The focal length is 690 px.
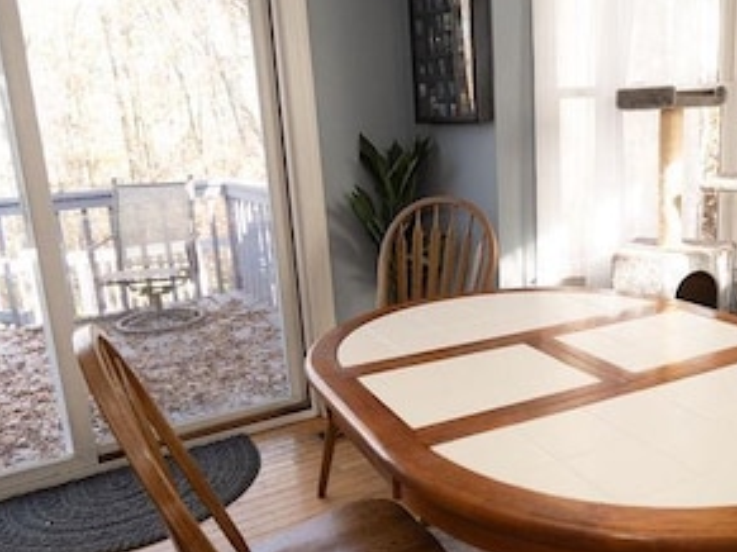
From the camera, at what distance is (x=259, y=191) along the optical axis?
3.21m

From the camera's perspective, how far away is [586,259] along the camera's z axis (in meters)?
2.70

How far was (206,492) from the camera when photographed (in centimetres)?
131

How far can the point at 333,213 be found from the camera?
3.12 metres

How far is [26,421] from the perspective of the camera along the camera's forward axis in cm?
333

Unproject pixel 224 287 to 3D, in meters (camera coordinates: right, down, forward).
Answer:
(-0.68, 0.06, 3.65)

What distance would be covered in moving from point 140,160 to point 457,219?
1.35m

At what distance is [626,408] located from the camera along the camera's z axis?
3.82ft

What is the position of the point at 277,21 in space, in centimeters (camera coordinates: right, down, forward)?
(-34, -101, 290)

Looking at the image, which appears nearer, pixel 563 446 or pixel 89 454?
pixel 563 446

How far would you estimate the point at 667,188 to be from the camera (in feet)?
7.78

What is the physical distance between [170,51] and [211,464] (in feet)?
5.45

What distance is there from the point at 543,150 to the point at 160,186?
66.1 inches

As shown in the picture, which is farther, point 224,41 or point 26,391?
point 26,391

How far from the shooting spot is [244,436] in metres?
3.07

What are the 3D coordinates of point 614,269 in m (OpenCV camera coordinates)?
(0.94, -0.02, 2.51)

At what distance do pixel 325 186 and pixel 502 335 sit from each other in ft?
5.32

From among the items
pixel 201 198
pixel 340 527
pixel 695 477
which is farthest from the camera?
pixel 201 198

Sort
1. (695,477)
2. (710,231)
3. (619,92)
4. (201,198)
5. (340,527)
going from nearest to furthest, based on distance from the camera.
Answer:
(695,477), (340,527), (619,92), (710,231), (201,198)

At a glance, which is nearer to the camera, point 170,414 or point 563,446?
point 563,446

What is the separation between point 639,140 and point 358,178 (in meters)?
1.23

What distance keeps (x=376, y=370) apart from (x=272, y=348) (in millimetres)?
2206

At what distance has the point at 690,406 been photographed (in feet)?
3.77
